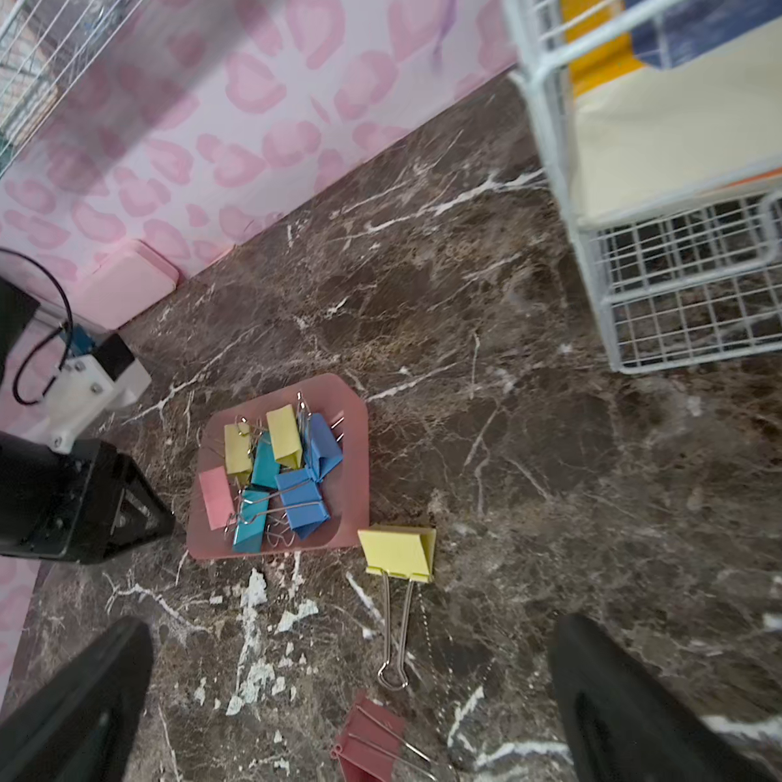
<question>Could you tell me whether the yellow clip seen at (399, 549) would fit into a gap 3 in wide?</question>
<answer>yep</answer>
